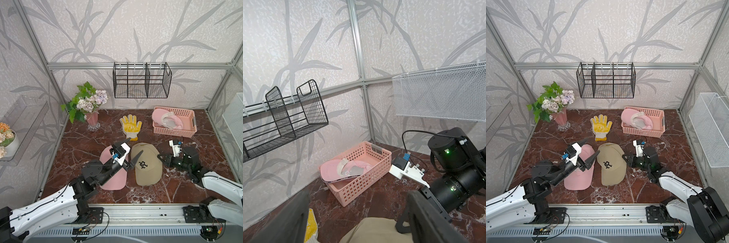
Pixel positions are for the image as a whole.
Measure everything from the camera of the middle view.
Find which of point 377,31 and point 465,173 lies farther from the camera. point 377,31
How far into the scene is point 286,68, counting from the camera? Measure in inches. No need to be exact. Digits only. 23
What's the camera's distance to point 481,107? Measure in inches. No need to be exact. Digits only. 21
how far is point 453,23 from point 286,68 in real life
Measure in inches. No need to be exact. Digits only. 28
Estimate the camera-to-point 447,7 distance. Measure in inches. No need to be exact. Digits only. 21
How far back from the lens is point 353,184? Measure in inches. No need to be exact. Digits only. 20
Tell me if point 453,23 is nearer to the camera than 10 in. no
